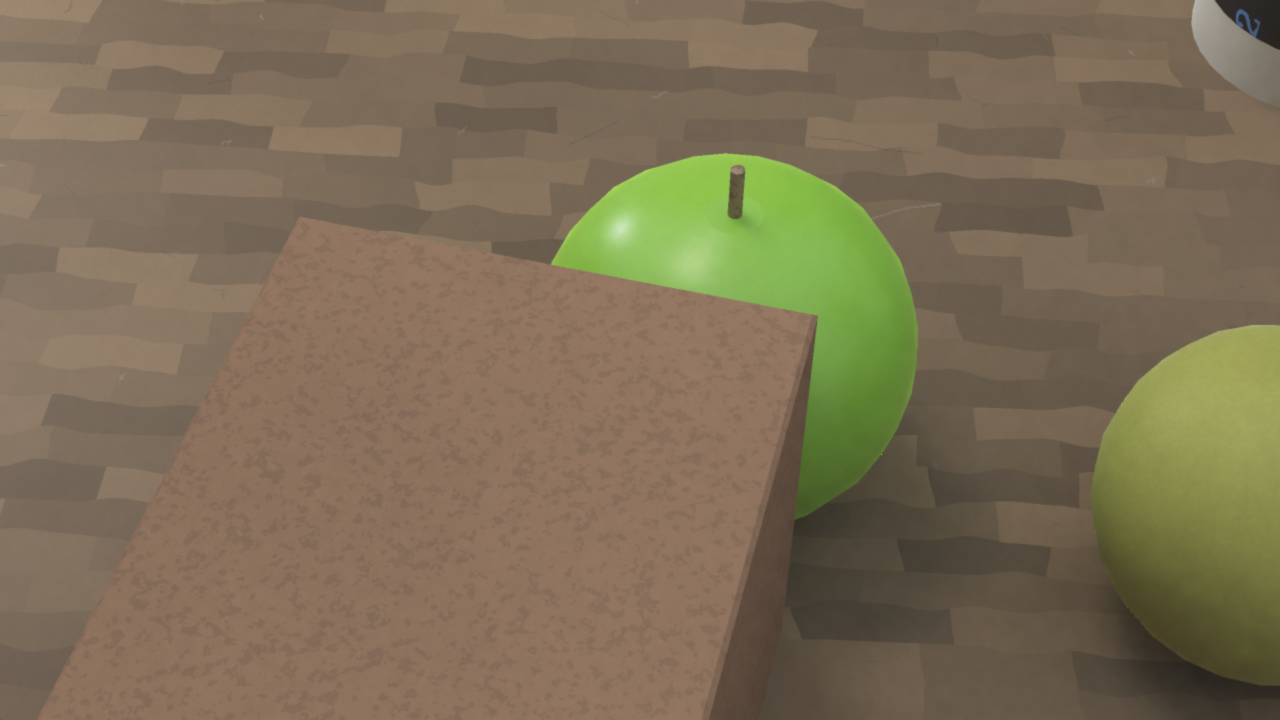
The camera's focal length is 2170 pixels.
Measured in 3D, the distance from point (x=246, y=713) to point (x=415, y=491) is 4.1 centimetres.
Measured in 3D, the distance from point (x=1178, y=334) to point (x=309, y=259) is 19.2 centimetres.
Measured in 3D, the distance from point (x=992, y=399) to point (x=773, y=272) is 8.3 centimetres.
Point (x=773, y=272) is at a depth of 36.1 centimetres.
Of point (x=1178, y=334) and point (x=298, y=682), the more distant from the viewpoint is point (x=1178, y=334).
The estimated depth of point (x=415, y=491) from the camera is 30.2 centimetres.
